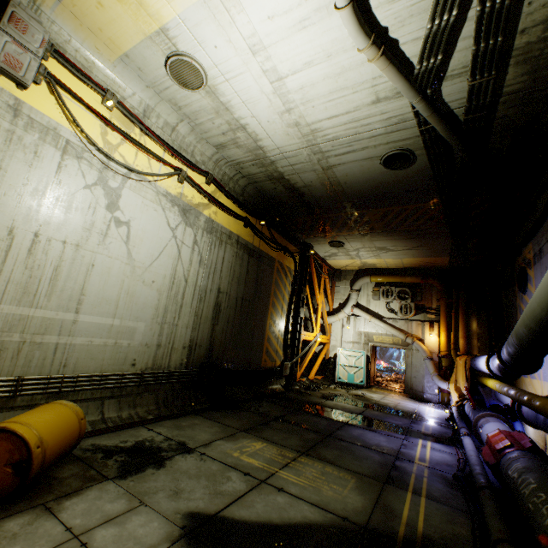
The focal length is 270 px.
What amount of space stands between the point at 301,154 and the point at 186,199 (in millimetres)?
3438

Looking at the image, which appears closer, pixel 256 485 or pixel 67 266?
pixel 256 485

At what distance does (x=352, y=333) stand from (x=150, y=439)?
539 inches

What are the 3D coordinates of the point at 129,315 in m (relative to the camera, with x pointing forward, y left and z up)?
(6.14, 3.23, -0.93)

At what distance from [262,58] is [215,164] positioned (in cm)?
366

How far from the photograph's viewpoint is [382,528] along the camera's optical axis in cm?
341

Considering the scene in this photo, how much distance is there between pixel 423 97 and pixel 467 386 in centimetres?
951

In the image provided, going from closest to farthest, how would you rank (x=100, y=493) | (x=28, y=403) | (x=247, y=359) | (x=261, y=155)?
(x=100, y=493) → (x=28, y=403) → (x=261, y=155) → (x=247, y=359)

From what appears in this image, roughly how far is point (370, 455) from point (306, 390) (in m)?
6.82

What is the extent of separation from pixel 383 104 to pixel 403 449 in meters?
7.72

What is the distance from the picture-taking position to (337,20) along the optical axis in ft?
14.4

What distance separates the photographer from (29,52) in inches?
176

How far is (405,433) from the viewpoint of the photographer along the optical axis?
7.68 m

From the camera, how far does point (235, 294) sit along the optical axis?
9.37m

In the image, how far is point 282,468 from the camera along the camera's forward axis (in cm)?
462

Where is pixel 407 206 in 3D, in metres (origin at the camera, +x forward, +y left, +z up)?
(9.60, -4.67, 2.36)

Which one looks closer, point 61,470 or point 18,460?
point 18,460

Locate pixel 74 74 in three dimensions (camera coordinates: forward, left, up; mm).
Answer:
(5164, 3768, 3768)

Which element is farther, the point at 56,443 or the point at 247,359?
the point at 247,359

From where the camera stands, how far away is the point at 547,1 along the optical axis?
3828mm

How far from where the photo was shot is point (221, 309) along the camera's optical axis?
8.73m

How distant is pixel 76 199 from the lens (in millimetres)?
5234

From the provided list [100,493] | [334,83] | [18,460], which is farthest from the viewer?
[334,83]
